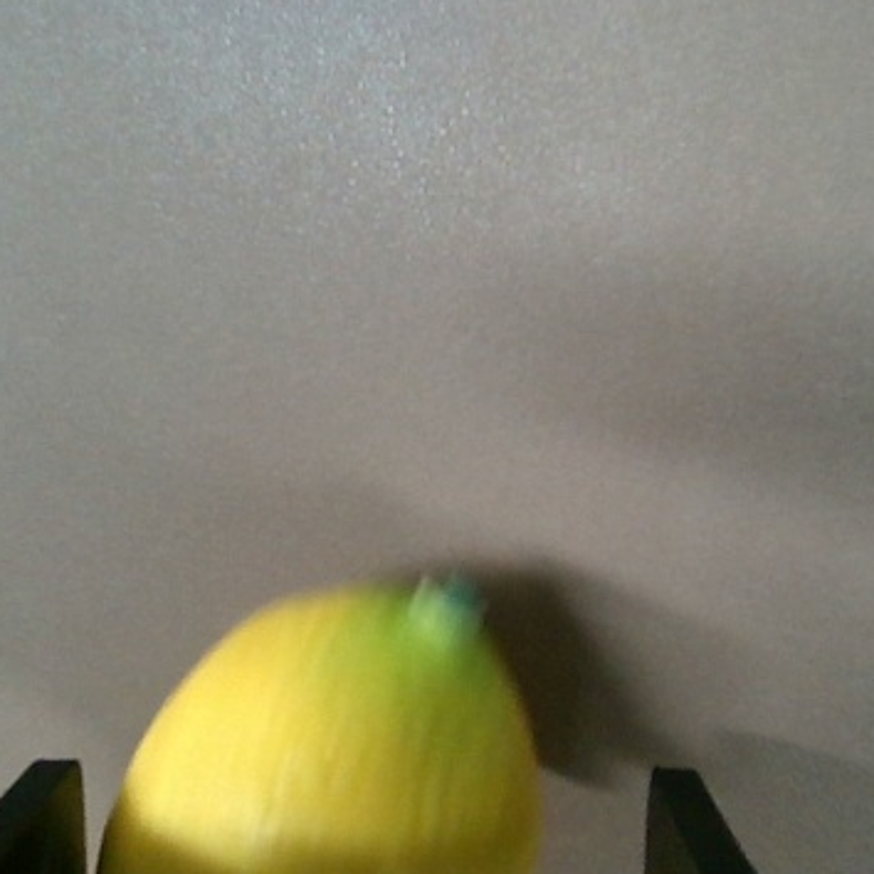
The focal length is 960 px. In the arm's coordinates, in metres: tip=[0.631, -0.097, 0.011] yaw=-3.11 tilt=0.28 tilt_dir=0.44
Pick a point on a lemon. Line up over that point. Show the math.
Lemon: pixel (324, 835)
Going straight down, the gripper lands at: (367, 814)
Offset right in the picture: about 0.010 m (measured parallel to the ground, though from here the point appears left of the landing spot)
Offset up in the picture: about 0.025 m (measured parallel to the ground, though from here the point appears below the landing spot)
Picture right, in the arm's axes = (cos(yaw), sin(yaw)) = (cos(-3.11), sin(-3.11)) = (-1.000, -0.032)
Picture up, in the arm's axes = (-sin(yaw), cos(yaw)) = (0.032, -1.000)
Move = offset right * picture right + offset up * picture up = 0.010 * (-1.000, -0.032) + 0.025 * (0.032, -1.000) = (-0.009, -0.025) m
New position = tip + move = (0.631, -0.097) + (-0.009, -0.025) = (0.622, -0.122) m
Distance to move = sqrt((-0.009)^2 + (-0.025)^2) = 0.027 m
Lined up before the move (within 0.02 m)? 0.027 >= 0.02, so no
